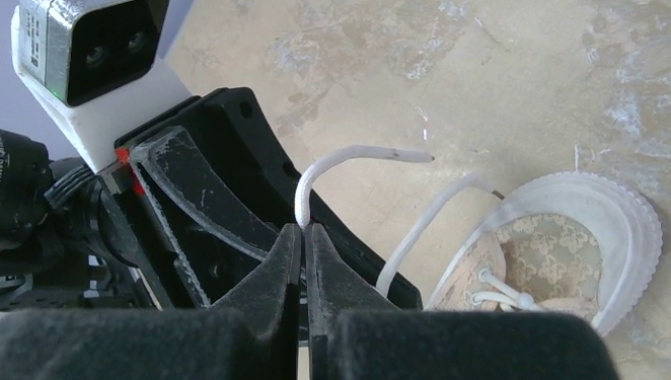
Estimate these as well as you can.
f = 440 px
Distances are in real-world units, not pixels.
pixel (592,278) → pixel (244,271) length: 19.2 cm
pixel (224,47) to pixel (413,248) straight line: 36.1 cm
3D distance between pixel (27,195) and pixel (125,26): 9.6 cm
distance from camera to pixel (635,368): 27.3 cm
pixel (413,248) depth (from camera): 36.5 cm
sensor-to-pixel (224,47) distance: 55.3 cm
